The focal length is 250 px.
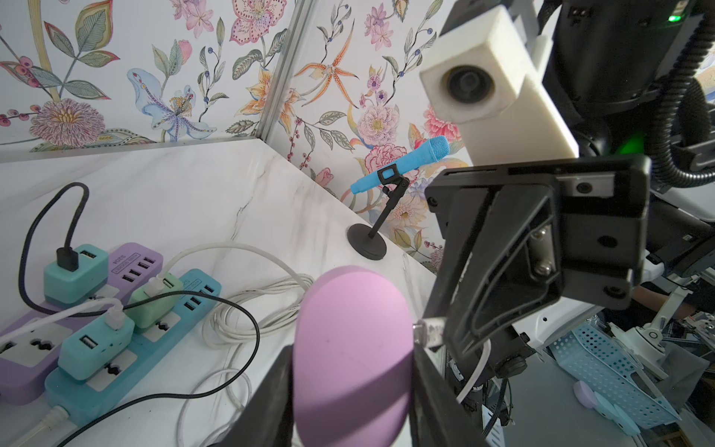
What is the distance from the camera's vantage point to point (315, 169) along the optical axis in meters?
0.836

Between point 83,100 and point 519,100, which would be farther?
point 83,100

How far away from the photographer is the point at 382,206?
30.87 inches

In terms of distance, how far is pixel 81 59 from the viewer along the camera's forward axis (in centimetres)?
38.8

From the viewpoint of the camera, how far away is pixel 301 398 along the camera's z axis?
0.217ft

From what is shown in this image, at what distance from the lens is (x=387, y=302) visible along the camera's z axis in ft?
0.248

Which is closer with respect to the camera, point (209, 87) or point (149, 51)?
point (149, 51)

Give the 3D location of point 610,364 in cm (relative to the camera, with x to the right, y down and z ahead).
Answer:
(74.7, 40.0, 72.9)

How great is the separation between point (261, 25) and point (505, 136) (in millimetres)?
717

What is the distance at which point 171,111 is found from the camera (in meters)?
0.556

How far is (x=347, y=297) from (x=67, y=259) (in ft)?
0.966

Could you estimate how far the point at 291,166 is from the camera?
76.7 cm

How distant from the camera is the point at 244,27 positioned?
58.8 centimetres

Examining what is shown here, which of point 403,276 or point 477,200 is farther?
point 403,276

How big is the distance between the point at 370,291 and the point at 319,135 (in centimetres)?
77.6

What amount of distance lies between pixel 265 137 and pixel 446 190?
82.1 centimetres

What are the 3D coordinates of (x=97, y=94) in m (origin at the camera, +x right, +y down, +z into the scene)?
(-0.441, -0.199, 0.429)
